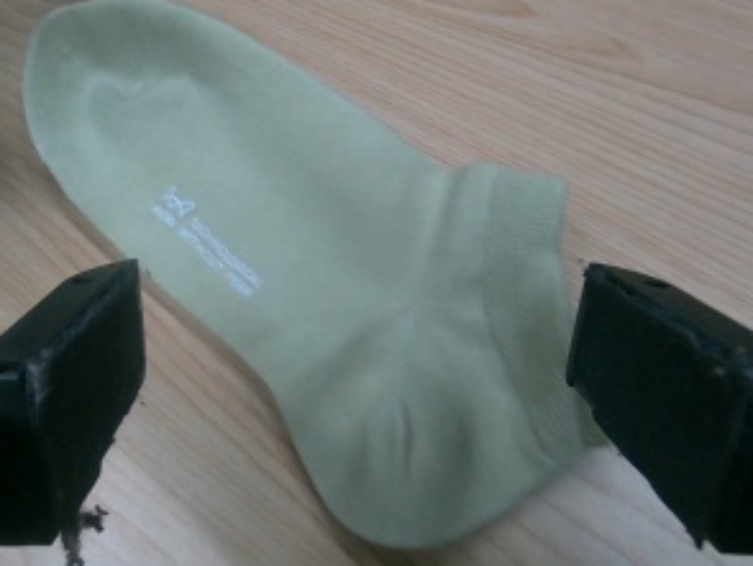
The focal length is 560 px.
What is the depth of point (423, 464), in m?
0.132
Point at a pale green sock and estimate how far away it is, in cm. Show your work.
Pixel: (359, 259)
Endpoints: (157, 0), (550, 472)
Apparent size = √((550 − 157)² + (472 − 0)²) = 614 px
Physical size ≈ 17.6 cm
Depth = focal length × physical size ÷ apparent size = 560 × 17.6 ÷ 614 = 16.1 cm
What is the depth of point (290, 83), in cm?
17.3
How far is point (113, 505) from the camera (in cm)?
13.4
